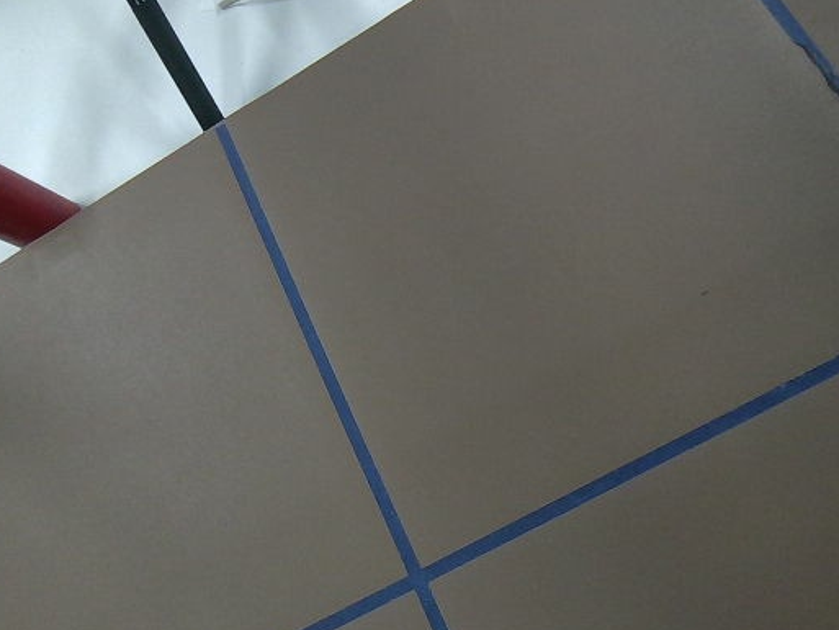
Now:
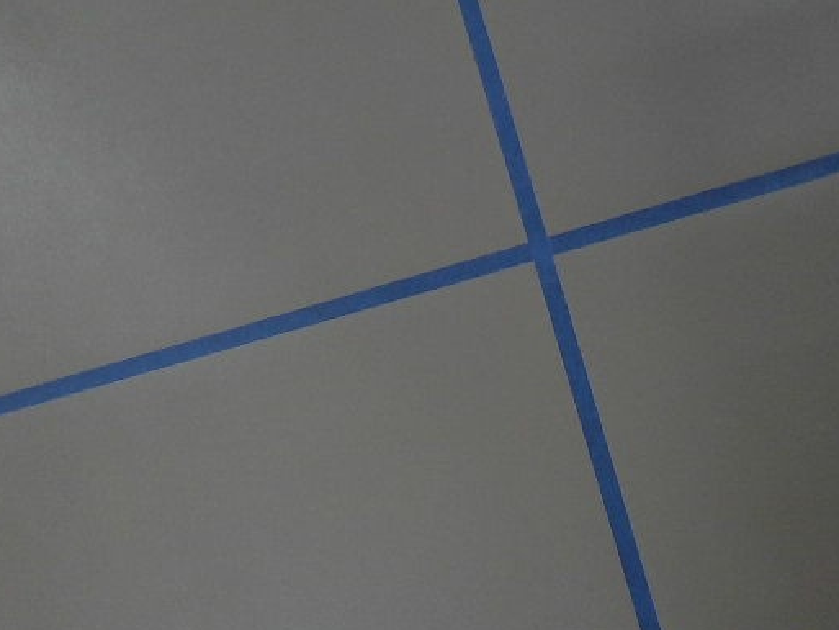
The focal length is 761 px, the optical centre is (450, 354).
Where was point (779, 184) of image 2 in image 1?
[582, 501]
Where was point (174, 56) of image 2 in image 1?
[158, 479]
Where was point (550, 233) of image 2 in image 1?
[423, 565]
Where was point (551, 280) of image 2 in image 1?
[430, 603]
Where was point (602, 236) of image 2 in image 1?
[461, 562]
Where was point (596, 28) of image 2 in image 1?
[431, 409]
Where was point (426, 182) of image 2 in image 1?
[332, 541]
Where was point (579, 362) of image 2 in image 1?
out of view
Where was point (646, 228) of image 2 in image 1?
[492, 551]
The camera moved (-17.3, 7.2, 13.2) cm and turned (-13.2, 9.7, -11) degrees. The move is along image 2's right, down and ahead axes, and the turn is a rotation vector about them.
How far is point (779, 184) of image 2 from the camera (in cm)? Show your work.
Match in image 1: (582, 501)
Lens distortion: small
Corrected for the turn = (582, 501) rotated by (13.2, -9.7, 11) degrees = (438, 333)
Shift in x = 438 - 779 = -341 px
Pixels from centre = 438 - 450 = -12 px
Depth = (focal length * move right - pixels from centre * move ahead) / shift = (761 * (-17.3) - (-12) * 13.2) / (-341) = (-13165.3 - (-158.4)) / (-341) = -13006.9 / (-341) = 38.1 cm
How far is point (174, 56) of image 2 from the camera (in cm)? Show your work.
Match in image 1: (158, 479)
Lens distortion: small
Corrected for the turn = (158, 479) rotated by (13.2, -9.7, 11) degrees = (-4, 230)
Shift in x = -4 - 174 = -178 px
Pixels from centre = -4 - 450 = -454 px
Depth = (focal length * move right - pixels from centre * move ahead) / shift = (761 * (-17.3) - (-454) * 13.2) / (-178) = (-13165.3 - (-5992.8)) / (-178) = -7172.5 / (-178) = 40.3 cm
